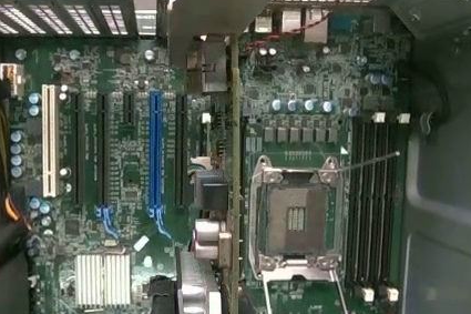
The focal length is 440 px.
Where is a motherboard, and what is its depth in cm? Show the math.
Location: (119, 148)
Edge pixels: (12, 175), (403, 174)
Span in pixels = √((403 − 12)² + (175 − 174)²) = 391 px
True span ≈ 31.6 cm
Distance = focal length × true span / span in pixels = 440 × 31.6 / 391 = 35.6 cm
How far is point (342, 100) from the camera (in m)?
0.352
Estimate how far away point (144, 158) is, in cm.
35.0
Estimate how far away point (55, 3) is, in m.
0.245
